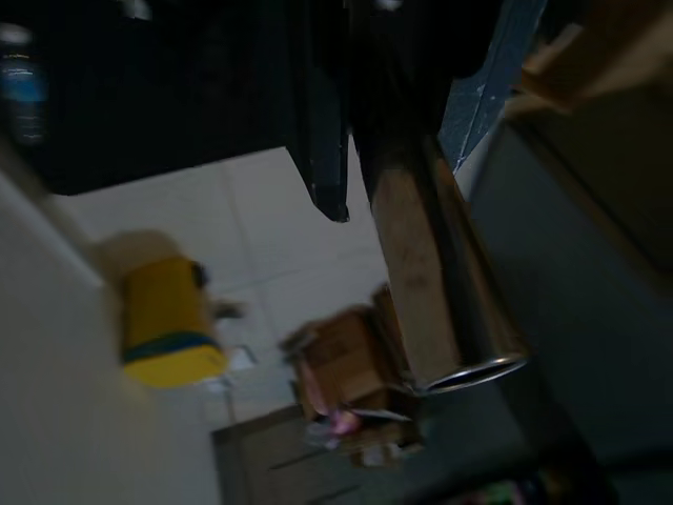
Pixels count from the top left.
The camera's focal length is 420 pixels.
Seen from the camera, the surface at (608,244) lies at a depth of 72.6 centimetres.
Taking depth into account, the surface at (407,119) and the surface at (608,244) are 80.6 centimetres apart.
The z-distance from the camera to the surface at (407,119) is 6.9 centimetres.
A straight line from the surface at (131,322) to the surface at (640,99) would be 120.6 centimetres long.
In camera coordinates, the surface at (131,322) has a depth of 85.5 centimetres.
